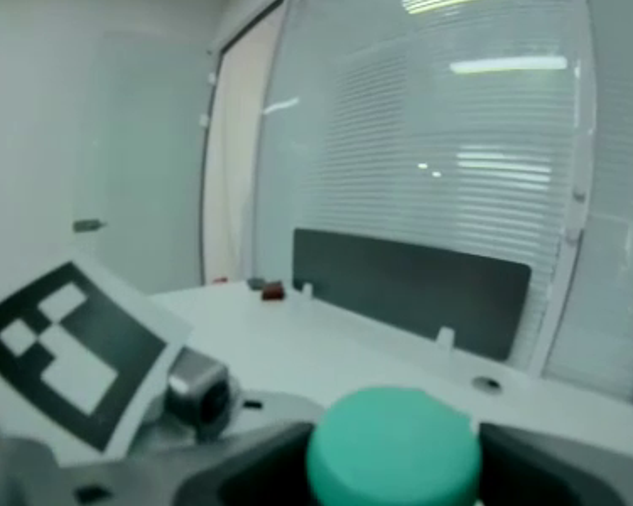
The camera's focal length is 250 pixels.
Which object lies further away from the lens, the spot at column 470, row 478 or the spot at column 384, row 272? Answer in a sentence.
As for the spot at column 470, row 478 and the spot at column 384, row 272, the farther away is the spot at column 384, row 272.

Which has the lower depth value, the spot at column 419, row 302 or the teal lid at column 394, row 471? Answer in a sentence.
Looking at the spot at column 419, row 302 and the teal lid at column 394, row 471, the camera sits closer to the teal lid at column 394, row 471.

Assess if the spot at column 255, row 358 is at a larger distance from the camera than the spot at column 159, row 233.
No

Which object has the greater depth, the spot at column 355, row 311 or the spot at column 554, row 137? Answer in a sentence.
Comparing the spot at column 554, row 137 and the spot at column 355, row 311, the more distant object is the spot at column 355, row 311.

